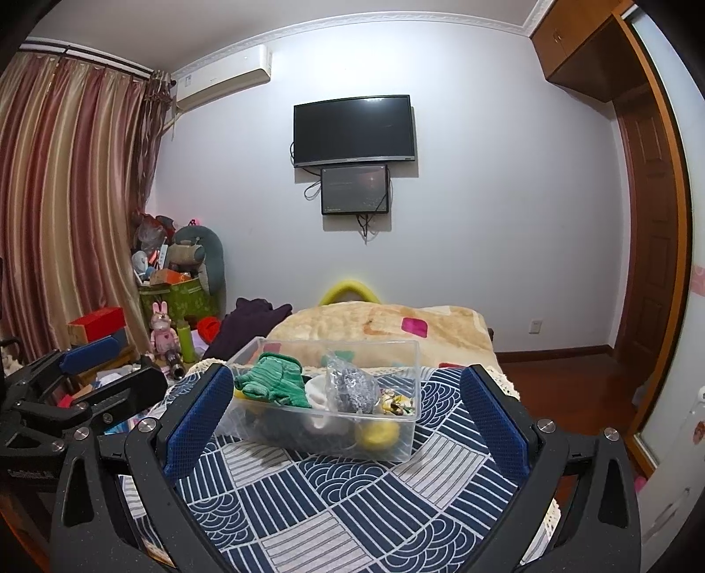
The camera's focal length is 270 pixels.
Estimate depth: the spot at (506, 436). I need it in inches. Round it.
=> 3 inches
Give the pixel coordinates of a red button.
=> Not in this picture
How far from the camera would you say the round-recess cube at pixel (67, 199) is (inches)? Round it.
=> No round-recess cube in view
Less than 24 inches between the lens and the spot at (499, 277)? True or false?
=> False
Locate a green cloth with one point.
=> (274, 380)
